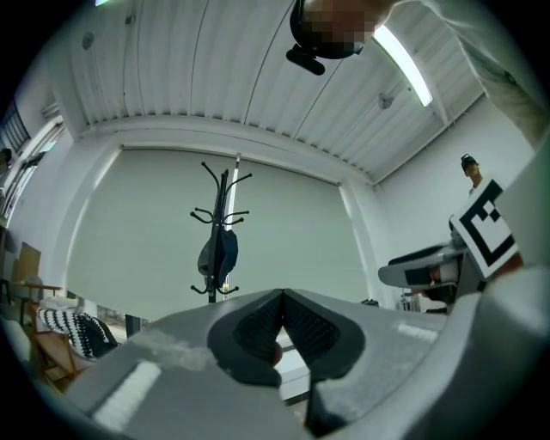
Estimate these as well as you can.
**Check whether the surface at <347, 210> lies at a greater depth than the surface at <273, 155>. (yes/no)**
Yes

**Check whether the surface at <234, 261> lies at a greater depth than the surface at <332, 198>. (yes/no)**
No

**So how far away from us is the surface at <261, 171> in this picture? No need to be exact.**
1.6 metres

